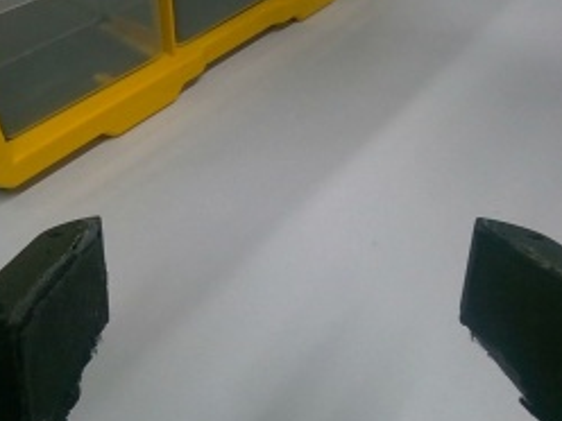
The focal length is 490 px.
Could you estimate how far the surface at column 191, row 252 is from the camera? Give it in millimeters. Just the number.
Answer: 239
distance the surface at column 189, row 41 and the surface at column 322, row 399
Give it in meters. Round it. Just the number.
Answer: 0.23
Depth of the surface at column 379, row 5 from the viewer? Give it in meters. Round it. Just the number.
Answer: 0.42
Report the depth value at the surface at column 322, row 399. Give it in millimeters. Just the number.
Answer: 197
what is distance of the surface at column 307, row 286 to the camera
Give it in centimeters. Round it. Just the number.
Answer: 23
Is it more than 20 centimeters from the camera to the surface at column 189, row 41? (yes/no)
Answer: Yes
